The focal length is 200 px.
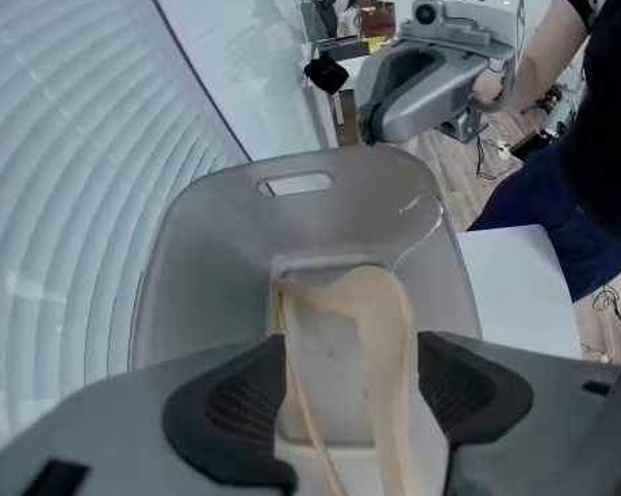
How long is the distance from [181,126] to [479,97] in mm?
338

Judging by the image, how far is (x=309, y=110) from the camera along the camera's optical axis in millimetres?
1013

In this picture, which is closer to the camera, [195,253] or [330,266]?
[195,253]

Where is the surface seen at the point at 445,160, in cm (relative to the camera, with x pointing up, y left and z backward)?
(78.1, -115.8, -143.9)

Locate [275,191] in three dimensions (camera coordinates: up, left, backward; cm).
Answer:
(12.7, 8.1, -45.6)

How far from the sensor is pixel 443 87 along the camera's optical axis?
85mm

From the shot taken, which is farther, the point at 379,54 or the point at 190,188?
the point at 190,188

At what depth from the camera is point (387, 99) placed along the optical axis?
0.100 metres

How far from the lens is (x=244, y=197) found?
23.1 cm

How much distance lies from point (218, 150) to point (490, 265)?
1.715 feet

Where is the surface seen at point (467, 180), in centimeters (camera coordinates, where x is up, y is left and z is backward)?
(56.1, -126.8, -131.0)

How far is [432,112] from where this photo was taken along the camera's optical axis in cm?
9.8

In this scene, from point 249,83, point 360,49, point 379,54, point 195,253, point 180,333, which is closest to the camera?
point 379,54

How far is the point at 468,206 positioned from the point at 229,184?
5.406 feet

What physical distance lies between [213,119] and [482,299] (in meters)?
0.537

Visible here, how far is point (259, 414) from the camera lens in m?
0.073

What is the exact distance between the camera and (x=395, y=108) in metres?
0.096

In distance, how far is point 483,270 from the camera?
0.288m

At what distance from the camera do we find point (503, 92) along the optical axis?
0.093 m

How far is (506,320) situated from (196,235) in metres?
0.482

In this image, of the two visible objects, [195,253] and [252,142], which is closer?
[195,253]

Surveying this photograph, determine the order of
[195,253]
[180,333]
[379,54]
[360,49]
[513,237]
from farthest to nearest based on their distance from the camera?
[360,49], [513,237], [195,253], [180,333], [379,54]

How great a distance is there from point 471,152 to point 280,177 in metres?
2.073
